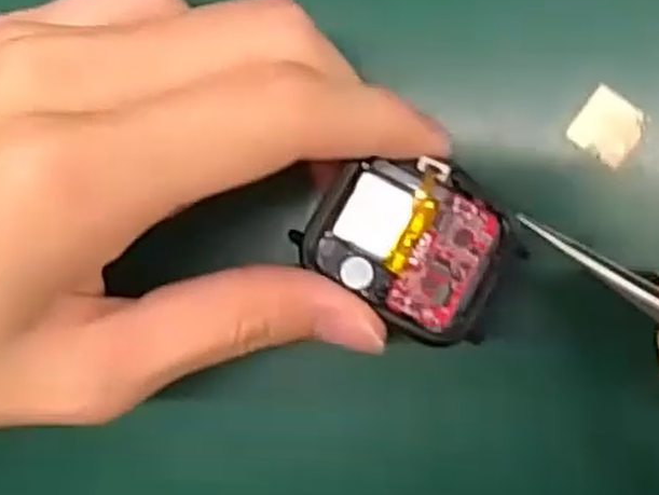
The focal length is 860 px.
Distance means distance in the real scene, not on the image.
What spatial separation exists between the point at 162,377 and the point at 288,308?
1.21 inches

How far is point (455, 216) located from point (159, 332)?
72 mm

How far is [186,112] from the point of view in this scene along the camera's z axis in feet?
0.526

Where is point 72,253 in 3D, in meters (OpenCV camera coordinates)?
(-0.047, 0.001, 0.156)

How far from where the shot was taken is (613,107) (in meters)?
0.212

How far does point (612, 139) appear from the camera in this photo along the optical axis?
0.697 ft

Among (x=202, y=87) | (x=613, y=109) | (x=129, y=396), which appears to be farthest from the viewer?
(x=613, y=109)

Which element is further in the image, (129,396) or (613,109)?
(613,109)

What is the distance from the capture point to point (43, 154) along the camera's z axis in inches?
5.88

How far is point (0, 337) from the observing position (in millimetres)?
170

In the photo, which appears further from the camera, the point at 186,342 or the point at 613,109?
the point at 613,109

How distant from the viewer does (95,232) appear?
6.06 inches

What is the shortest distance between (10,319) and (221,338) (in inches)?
1.72

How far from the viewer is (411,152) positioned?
19.0 cm

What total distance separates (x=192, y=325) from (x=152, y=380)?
0.047 ft

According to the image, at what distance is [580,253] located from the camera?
0.174 m

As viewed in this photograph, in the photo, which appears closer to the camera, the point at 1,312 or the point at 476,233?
the point at 1,312

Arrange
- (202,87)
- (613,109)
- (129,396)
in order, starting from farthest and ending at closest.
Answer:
1. (613,109)
2. (129,396)
3. (202,87)

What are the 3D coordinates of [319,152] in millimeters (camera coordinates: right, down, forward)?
(-2, -19, 171)

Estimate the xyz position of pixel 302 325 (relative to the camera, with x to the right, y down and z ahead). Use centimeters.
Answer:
(-0.6, 1.7, 18.9)

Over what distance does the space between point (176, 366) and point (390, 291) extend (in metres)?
0.050

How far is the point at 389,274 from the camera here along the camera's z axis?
0.198m

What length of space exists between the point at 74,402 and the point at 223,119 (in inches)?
2.72
